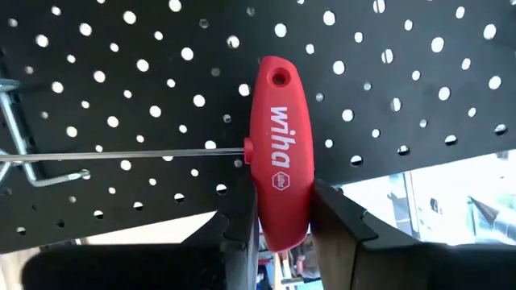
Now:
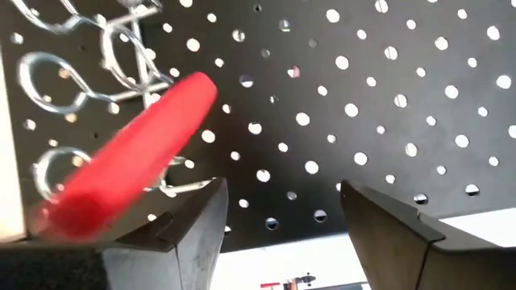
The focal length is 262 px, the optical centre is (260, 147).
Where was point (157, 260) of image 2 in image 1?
on the gripper
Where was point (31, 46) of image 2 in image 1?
out of view
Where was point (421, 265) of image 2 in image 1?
on the gripper
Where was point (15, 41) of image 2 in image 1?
out of view
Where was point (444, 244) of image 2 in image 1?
on the gripper
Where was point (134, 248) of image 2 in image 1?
on the gripper
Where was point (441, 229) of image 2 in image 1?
on the gripper
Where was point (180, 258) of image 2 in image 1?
on the gripper
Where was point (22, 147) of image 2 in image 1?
out of view
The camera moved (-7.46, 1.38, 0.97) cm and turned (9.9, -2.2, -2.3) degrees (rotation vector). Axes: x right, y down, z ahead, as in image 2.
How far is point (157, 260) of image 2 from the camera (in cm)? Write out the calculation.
Match in image 1: it moves with the camera, so can't triangulate
Depth: about 4.8 cm
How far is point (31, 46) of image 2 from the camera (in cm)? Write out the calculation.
Match in image 1: out of view, so can't triangulate
Depth: about 15.4 cm
